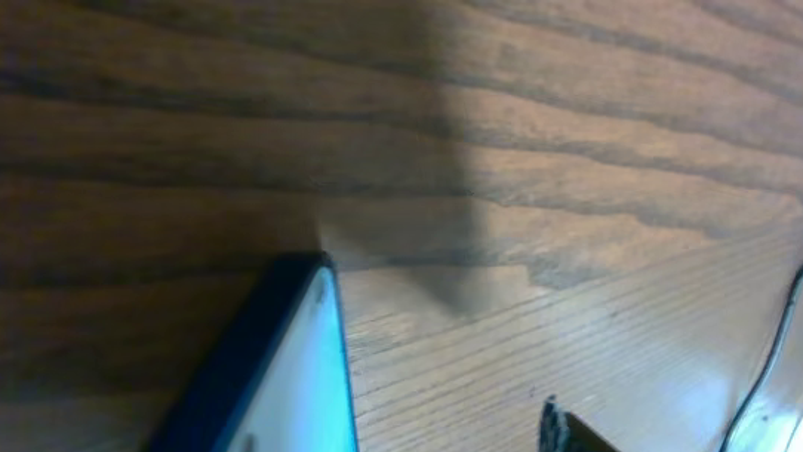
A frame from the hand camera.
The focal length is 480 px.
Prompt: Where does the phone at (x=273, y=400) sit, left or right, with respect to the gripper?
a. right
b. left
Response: b

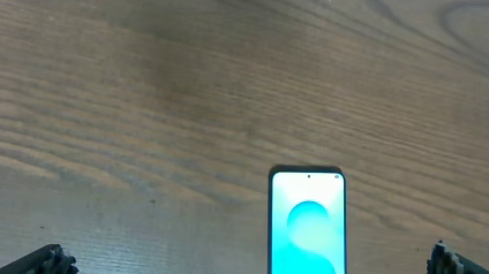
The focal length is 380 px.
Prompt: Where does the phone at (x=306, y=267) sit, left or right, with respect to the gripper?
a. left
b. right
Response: b

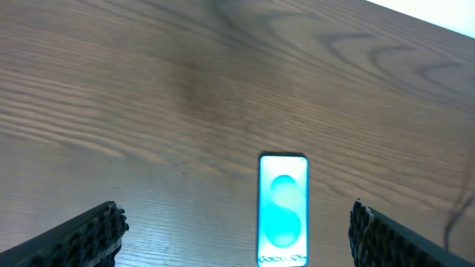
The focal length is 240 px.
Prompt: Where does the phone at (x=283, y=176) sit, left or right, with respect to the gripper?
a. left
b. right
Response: b

